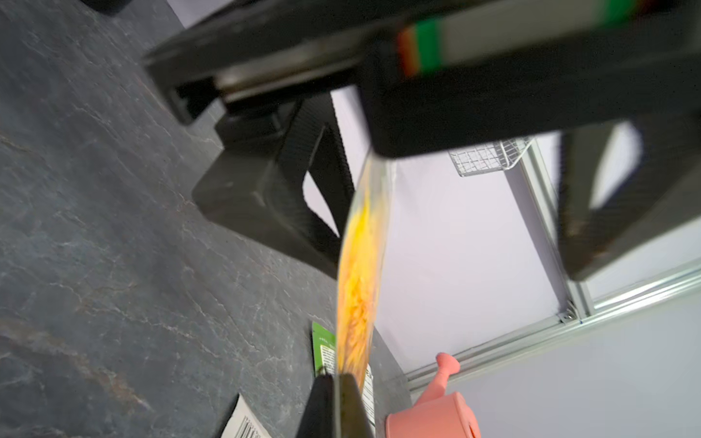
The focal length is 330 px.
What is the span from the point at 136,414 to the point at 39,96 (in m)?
0.208

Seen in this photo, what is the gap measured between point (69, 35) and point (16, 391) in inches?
10.32

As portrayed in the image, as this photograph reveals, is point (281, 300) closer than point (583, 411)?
Yes

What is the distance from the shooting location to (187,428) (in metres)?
0.212

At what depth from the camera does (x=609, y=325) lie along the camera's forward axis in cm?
69.7

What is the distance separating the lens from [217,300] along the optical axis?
0.288 metres

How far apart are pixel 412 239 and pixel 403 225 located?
0.034 meters

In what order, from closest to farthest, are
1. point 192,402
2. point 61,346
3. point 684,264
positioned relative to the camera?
point 61,346
point 192,402
point 684,264

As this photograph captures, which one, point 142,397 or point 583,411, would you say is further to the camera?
point 583,411

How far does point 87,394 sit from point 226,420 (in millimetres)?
106

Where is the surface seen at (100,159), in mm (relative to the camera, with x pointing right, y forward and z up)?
(-191, 234, 42)

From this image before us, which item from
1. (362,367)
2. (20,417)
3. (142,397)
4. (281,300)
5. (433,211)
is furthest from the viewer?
(433,211)

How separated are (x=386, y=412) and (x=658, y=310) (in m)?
0.565

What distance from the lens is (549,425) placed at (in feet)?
2.084

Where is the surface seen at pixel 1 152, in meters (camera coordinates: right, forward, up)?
(-0.203, 0.173, 0.036)

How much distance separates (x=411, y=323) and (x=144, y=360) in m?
0.578

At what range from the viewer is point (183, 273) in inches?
10.42

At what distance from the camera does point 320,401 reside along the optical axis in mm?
77

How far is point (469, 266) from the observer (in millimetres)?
657

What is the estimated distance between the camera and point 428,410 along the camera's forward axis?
517 mm

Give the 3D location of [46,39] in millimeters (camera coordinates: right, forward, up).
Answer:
(-236, 232, 130)

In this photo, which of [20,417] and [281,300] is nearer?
[20,417]

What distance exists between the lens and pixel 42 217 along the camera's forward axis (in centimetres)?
18.0
